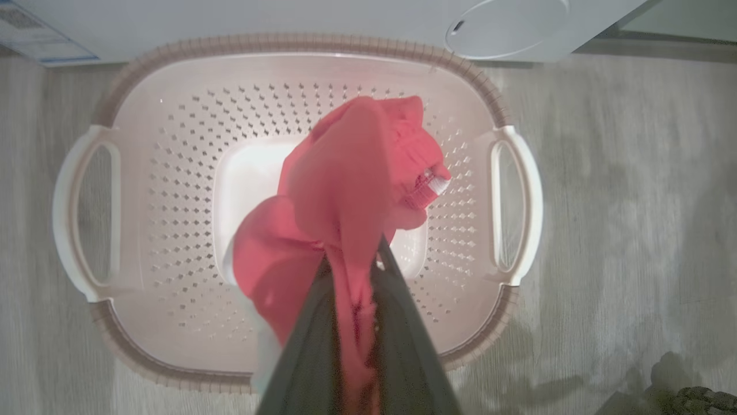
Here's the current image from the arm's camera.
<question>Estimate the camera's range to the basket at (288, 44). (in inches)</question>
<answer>approximately 8.4 in</answer>
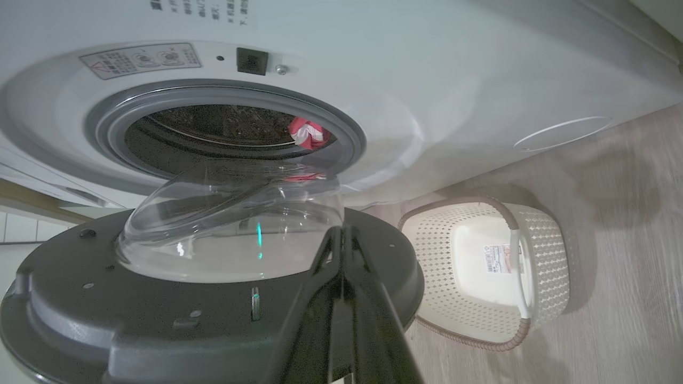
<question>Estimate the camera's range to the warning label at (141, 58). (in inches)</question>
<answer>approximately 7.7 in</answer>
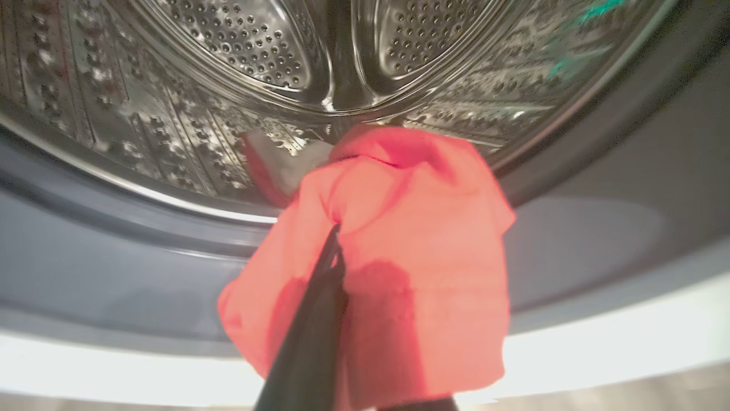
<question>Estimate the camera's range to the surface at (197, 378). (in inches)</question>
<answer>approximately 7.9 in</answer>
